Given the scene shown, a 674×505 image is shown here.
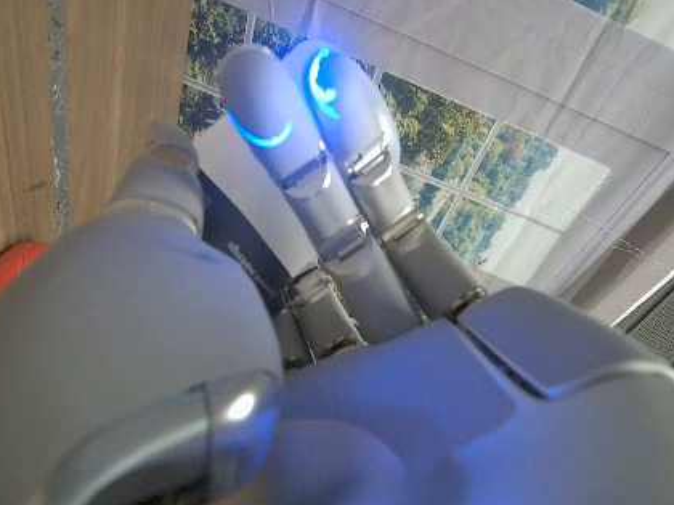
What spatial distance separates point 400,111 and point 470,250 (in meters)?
0.26

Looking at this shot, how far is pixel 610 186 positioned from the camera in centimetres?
54.5

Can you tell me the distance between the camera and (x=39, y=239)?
1.248 feet

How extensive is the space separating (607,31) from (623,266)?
343 mm

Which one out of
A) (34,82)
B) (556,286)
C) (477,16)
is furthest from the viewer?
(556,286)

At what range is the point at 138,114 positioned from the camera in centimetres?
47.0

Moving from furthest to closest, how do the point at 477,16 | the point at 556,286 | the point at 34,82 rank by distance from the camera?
the point at 556,286 > the point at 477,16 > the point at 34,82

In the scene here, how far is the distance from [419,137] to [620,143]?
277 mm

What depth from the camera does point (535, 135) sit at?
0.52 meters

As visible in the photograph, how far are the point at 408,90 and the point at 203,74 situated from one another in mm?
298

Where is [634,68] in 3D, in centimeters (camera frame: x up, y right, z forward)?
(21.4, 37.6, 46.4)

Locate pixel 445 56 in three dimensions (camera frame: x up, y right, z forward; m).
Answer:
(0.236, 0.142, 0.483)

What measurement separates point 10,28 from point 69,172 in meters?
0.15

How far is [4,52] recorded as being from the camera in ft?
0.87

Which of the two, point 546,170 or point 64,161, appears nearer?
point 64,161

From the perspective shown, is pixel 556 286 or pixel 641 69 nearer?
pixel 641 69

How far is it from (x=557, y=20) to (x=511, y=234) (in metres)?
0.28

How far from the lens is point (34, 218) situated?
36.1cm

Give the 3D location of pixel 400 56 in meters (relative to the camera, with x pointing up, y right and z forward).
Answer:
(0.239, 0.084, 0.489)

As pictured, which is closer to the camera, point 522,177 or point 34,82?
point 34,82

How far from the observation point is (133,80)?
0.43m

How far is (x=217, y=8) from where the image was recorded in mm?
488

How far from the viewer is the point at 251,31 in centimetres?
49.7
